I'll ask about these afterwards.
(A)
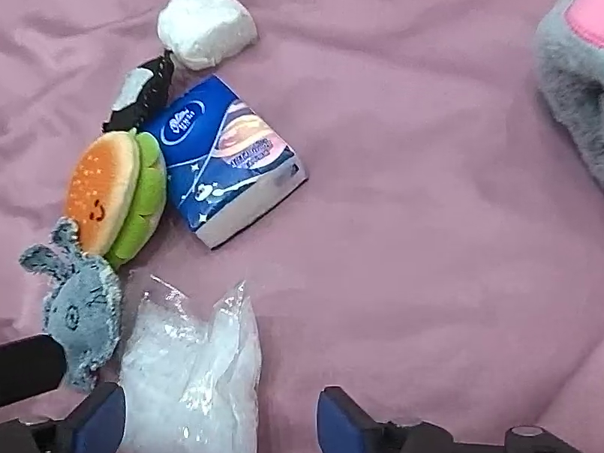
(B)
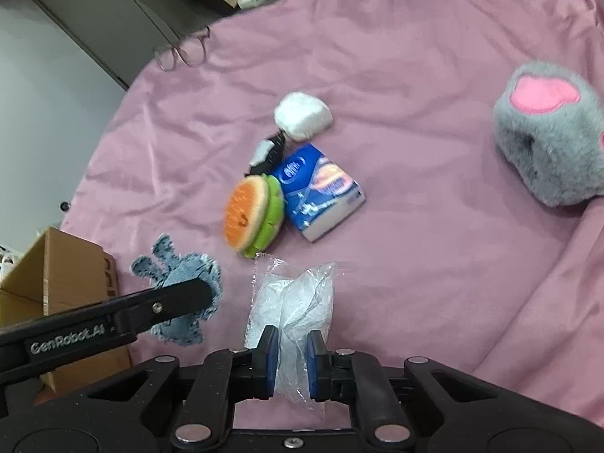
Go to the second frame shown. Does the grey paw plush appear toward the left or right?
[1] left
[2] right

2

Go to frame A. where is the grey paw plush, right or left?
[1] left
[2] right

1

